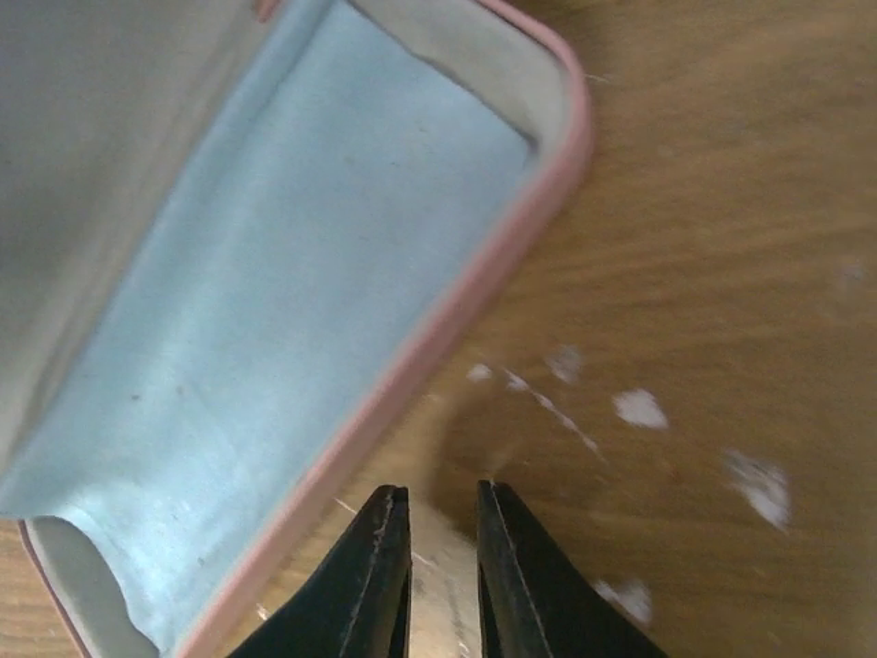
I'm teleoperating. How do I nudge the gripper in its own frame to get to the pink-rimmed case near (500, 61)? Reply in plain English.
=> That's 0.010m to the right, 0.073m up and 0.038m forward.
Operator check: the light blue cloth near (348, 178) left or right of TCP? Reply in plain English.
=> Pretty sure it's left.
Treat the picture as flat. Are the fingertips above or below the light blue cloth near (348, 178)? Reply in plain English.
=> The fingertips appear below the light blue cloth near (348, 178) in the picture.
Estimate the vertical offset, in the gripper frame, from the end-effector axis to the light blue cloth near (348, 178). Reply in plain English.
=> Nudge it 0.051m up.
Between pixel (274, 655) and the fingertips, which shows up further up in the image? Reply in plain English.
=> The fingertips are further up in the image.
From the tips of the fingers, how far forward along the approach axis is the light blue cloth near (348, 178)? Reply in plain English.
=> 0.042m forward.
